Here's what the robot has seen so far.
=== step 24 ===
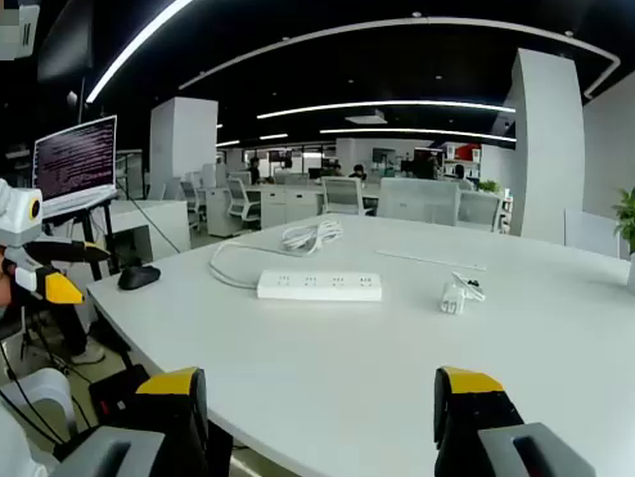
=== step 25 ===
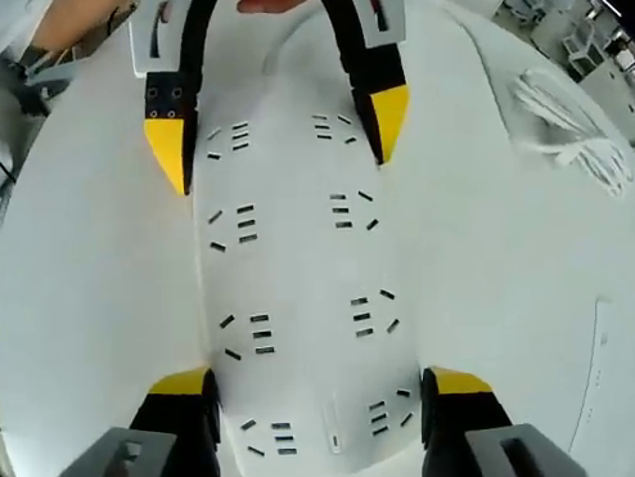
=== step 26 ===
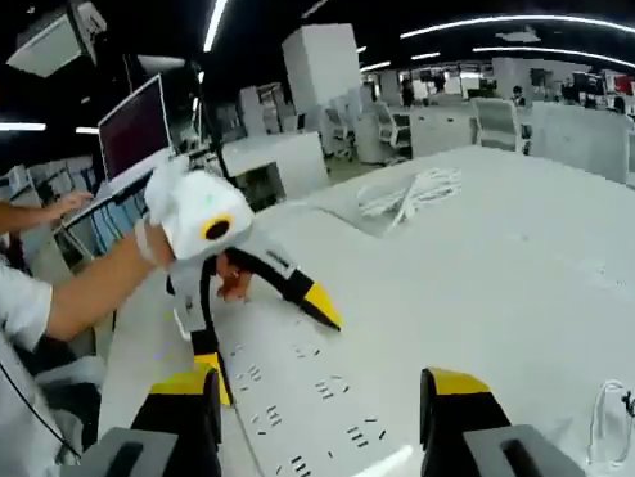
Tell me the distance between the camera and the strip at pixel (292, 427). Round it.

6 inches.

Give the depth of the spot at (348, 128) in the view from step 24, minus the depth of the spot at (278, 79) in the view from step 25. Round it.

187 inches.

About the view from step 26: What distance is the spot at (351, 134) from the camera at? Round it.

160 inches.

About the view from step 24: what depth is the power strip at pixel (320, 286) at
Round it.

17 inches.

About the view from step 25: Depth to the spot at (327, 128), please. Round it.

5 inches.

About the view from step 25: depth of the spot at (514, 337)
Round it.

5 inches.

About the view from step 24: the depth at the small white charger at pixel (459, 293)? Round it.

15 inches.

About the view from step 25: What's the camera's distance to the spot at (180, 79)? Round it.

4 inches.

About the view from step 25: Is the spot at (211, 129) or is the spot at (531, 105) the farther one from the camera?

The spot at (531, 105).

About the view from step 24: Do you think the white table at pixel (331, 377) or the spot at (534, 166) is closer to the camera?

The white table at pixel (331, 377).

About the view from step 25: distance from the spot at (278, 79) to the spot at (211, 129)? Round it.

2 inches.

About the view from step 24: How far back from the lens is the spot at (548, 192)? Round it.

76 inches.

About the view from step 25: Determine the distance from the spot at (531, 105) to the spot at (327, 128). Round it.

9 inches.

